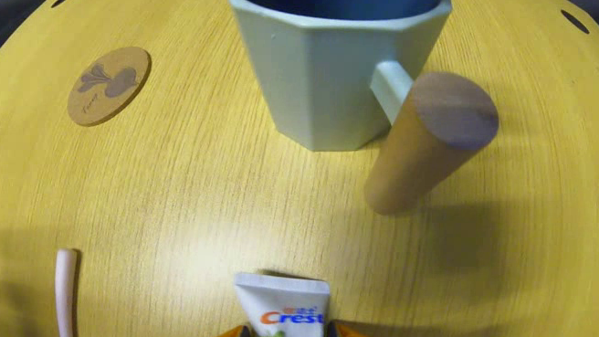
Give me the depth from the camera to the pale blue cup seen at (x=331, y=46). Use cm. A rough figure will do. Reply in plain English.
That's 8 centimetres.
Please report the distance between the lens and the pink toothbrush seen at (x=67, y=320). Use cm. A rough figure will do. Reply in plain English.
The depth is 13 centimetres.
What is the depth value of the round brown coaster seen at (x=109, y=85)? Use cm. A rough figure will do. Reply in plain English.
Looks like 19 centimetres.
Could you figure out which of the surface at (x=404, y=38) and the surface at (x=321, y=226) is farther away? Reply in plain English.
The farther one is the surface at (x=321, y=226).
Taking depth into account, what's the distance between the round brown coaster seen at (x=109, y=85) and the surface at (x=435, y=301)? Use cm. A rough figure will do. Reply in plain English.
They're about 29 centimetres apart.
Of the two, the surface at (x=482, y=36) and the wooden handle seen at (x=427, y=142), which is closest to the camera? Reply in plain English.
The wooden handle seen at (x=427, y=142) is in front.
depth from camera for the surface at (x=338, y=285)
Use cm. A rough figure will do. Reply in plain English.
14 centimetres or so.
